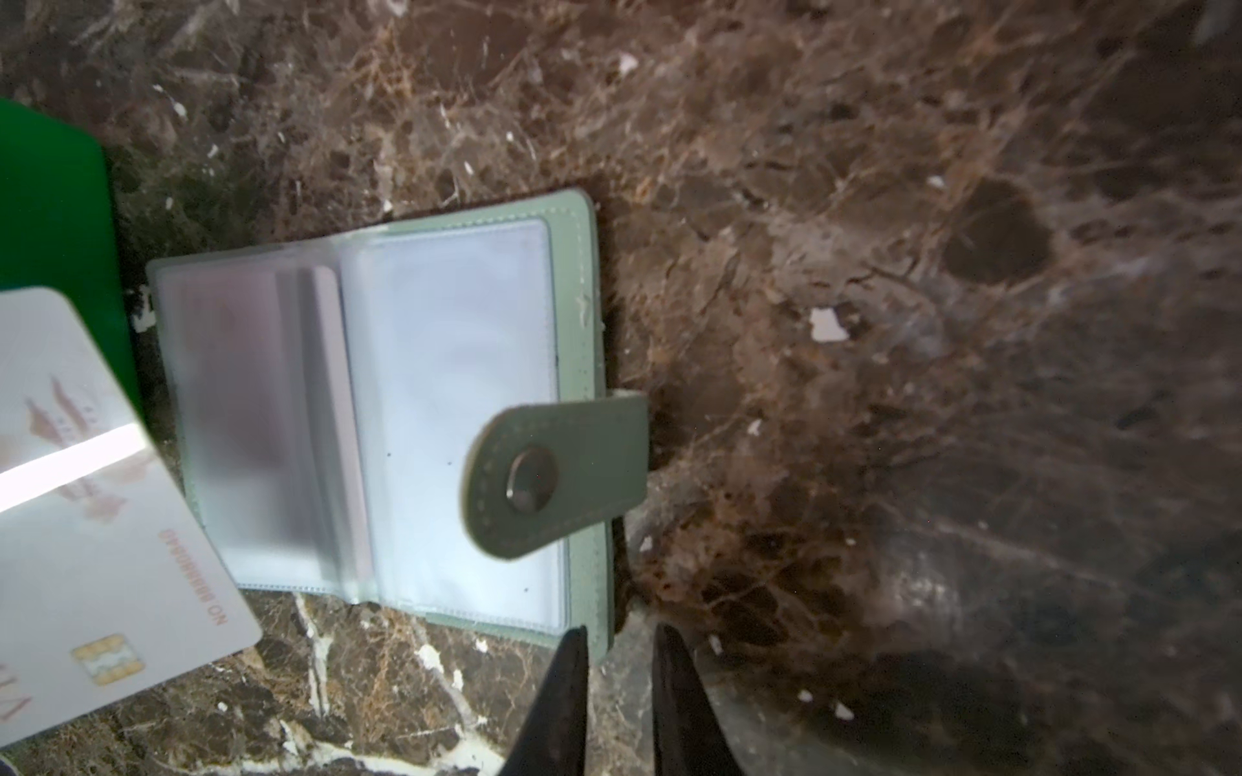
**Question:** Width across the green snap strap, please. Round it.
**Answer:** Around 2 cm.

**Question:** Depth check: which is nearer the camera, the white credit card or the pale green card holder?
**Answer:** The white credit card.

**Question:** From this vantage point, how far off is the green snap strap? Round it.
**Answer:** Around 7 cm.

